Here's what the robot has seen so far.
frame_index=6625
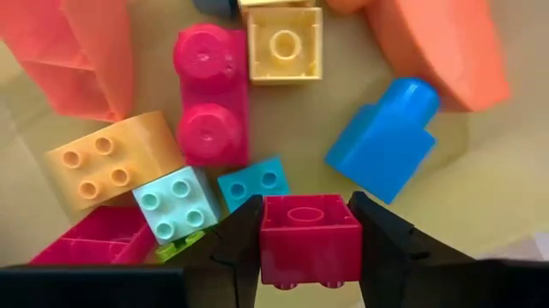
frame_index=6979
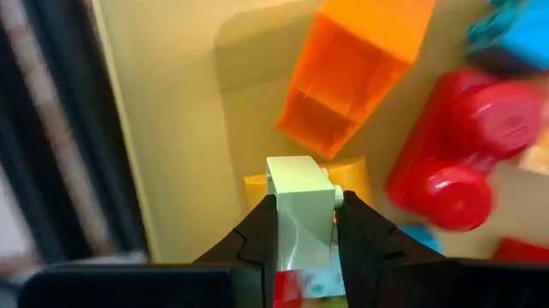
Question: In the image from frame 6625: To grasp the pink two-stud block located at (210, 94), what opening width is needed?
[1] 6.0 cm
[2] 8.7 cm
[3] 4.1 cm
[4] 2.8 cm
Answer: 4

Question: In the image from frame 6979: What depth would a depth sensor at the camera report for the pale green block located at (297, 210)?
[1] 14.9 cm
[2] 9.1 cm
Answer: 2

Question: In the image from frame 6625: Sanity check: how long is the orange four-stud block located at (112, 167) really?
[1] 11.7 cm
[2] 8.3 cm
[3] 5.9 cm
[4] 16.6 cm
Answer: 3

